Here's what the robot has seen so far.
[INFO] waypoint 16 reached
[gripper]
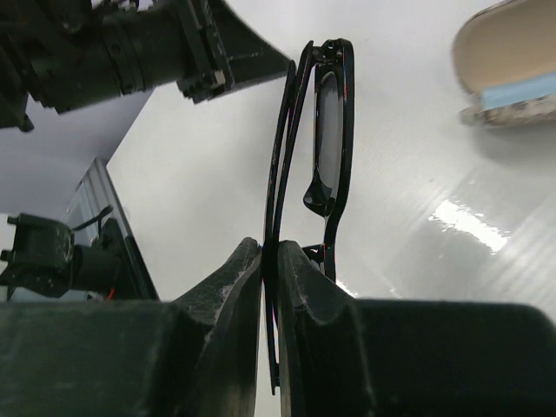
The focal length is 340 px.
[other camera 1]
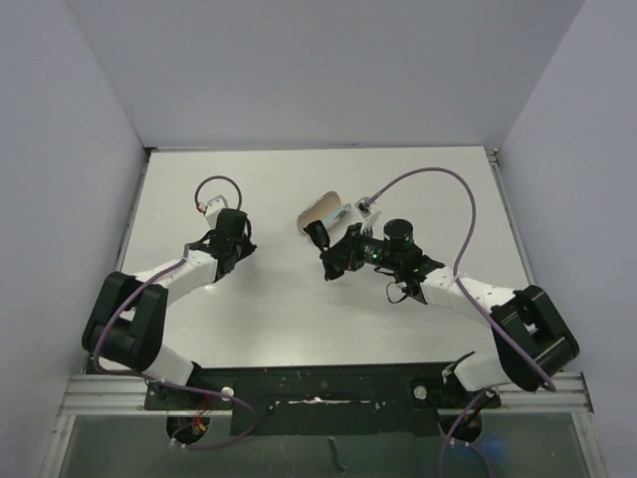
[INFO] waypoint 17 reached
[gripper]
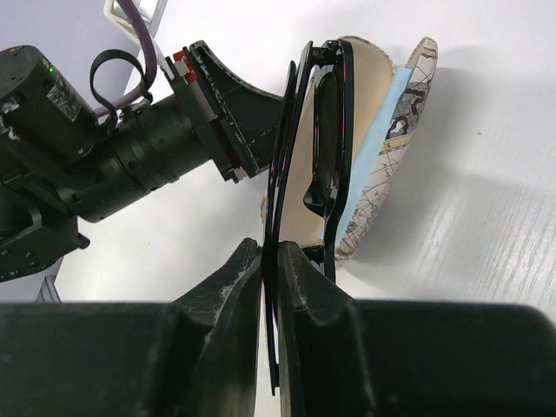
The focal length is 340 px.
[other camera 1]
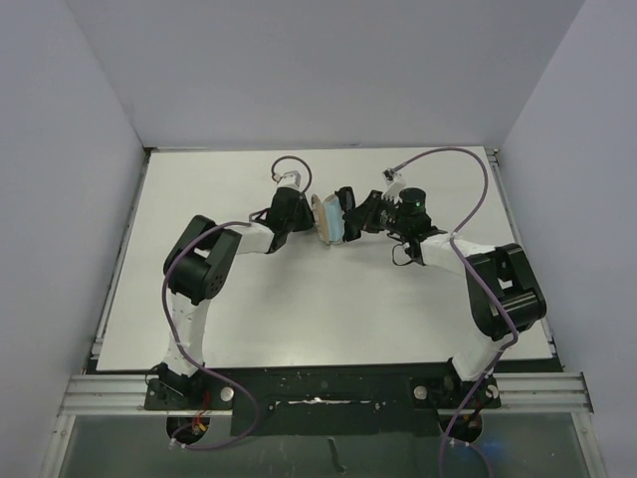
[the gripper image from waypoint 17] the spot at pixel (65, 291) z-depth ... 63 centimetres.
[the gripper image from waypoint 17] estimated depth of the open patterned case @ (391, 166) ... 21 centimetres.
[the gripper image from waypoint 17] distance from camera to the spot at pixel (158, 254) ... 44 centimetres.
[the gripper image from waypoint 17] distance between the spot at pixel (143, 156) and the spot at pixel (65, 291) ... 53 centimetres.
